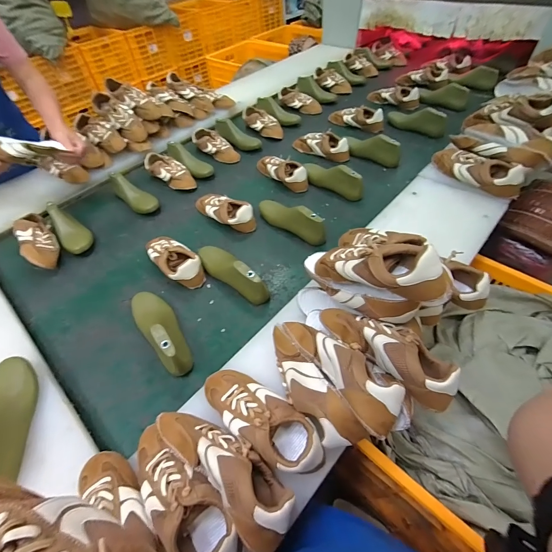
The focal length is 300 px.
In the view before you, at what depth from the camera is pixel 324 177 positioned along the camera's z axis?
914mm

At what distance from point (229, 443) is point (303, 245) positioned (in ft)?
1.680

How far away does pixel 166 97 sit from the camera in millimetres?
1180

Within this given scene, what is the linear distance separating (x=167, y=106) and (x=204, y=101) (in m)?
0.173

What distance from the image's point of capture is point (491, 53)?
1561 millimetres

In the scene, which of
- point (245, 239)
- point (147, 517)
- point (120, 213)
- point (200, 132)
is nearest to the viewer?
point (147, 517)

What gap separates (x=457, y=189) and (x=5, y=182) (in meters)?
1.424

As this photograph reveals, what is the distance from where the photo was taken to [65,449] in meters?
0.487

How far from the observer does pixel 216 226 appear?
871 millimetres

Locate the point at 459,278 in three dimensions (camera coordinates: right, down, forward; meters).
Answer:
(0.379, 0.004, 0.618)

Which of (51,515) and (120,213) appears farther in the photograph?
(120,213)

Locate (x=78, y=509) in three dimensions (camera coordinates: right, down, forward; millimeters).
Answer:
(-156, 184, 236)

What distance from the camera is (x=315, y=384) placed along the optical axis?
17.40 inches

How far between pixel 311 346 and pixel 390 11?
179.9 centimetres

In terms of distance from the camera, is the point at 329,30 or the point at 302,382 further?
the point at 329,30

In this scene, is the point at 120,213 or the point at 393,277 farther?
the point at 120,213

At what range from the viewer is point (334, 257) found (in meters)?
0.507

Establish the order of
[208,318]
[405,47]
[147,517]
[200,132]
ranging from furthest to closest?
[405,47] → [200,132] → [208,318] → [147,517]

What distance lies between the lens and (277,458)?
41.4cm

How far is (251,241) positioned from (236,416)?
489 mm

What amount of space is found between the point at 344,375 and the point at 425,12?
1.769 meters

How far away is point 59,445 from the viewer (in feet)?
1.609

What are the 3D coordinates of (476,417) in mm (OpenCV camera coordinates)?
(398, 281, 595)
